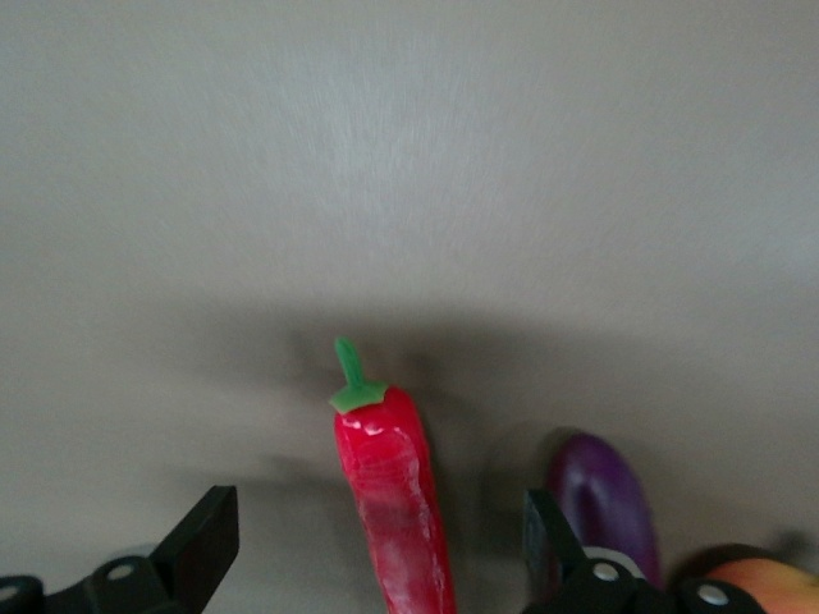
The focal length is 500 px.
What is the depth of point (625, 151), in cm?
18.3
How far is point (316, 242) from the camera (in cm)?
18.4
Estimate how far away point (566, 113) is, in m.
0.180
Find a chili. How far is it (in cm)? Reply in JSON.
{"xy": [390, 499], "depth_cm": 17.2}
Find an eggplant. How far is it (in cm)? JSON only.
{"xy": [600, 505], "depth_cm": 17.2}
